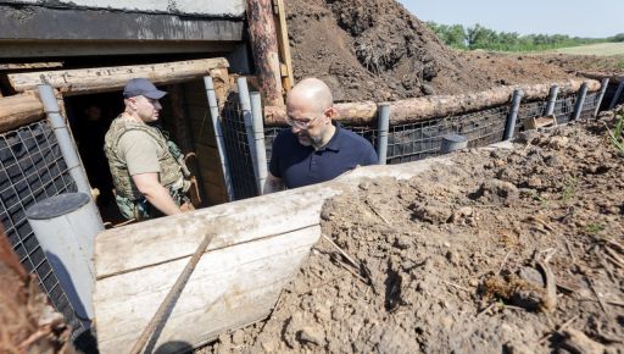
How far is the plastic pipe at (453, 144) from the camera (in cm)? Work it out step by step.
Edge pixels: (440, 146), (467, 140)
True span ≈ 23.9 cm
Span in pixels = sqrt((467 - 440)^2 + (146 - 140)^2) = 28 px
Focal length ≈ 320 px
Distance = focal length * true span / span in pixels = 320 * 23.9 / 28 = 273.1 cm
